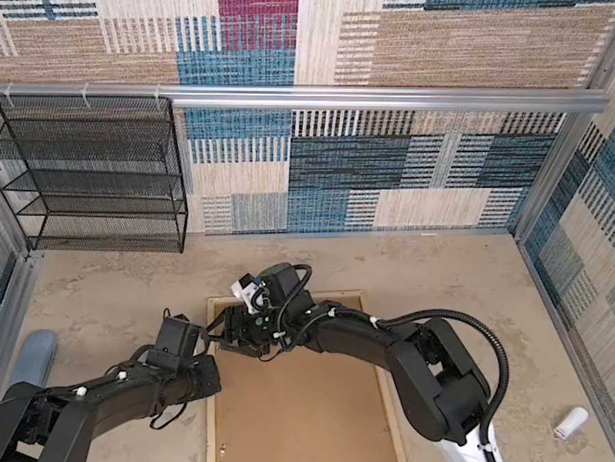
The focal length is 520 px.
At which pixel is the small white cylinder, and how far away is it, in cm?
(576, 417), 90.9 cm
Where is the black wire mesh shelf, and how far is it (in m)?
(78, 174), 1.130 m
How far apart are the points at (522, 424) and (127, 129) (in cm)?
93.3
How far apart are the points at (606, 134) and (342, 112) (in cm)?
49.1
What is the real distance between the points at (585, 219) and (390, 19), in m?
0.56
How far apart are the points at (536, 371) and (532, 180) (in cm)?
44.5
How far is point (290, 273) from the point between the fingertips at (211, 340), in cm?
23.5
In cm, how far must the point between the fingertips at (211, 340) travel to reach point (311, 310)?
24.8
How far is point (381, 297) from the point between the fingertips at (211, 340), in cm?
38.1
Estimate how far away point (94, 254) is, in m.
1.21
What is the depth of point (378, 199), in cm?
121.6
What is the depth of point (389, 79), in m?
0.98
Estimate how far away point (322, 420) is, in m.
0.94
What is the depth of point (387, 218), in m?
1.25
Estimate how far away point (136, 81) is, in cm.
96.3
